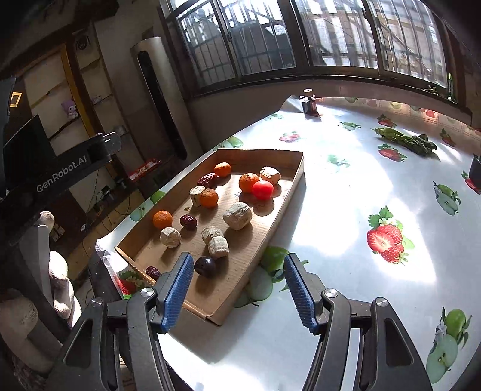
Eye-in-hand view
Is the gripper opening of 7 cm wide enough to fit around the red tomato seen at (263, 189)? Reply YES or NO.

YES.

In the image, going from the dark round fruit seen at (204, 266) to the red tomato seen at (263, 189), is the direction up or down?

Up.

